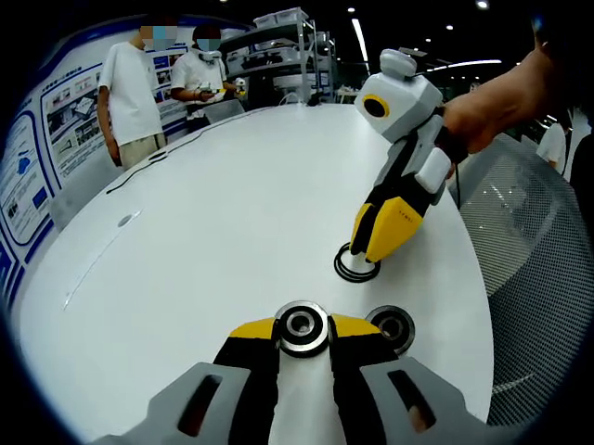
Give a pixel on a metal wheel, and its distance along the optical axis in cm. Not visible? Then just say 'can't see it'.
(302, 324), 12.8 centimeters
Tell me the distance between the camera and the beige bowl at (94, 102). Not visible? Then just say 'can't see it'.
can't see it
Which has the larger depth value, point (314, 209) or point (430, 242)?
Point (314, 209).
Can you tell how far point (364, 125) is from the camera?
63.8 centimeters.
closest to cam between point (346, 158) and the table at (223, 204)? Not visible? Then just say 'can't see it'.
The table at (223, 204).
